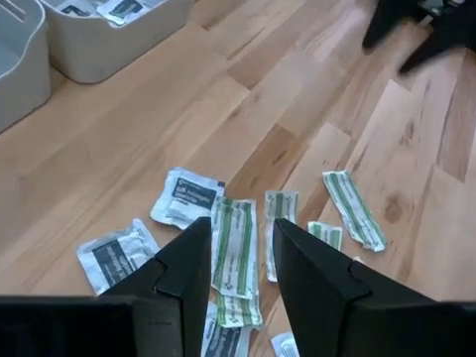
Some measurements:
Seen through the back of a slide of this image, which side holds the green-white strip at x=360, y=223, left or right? left
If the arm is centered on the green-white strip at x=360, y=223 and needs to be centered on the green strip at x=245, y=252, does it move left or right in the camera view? left
